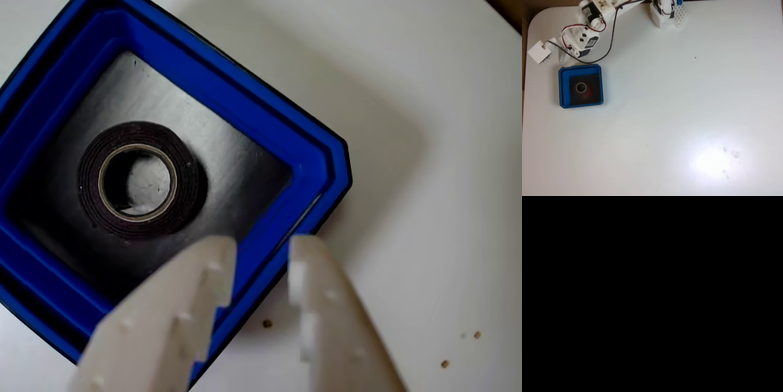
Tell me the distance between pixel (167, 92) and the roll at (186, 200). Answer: 3.6 inches.
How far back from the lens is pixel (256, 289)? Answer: 5.0 inches.
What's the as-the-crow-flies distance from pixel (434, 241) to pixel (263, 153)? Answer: 6.5 inches.
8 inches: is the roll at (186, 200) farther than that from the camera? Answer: Nope.
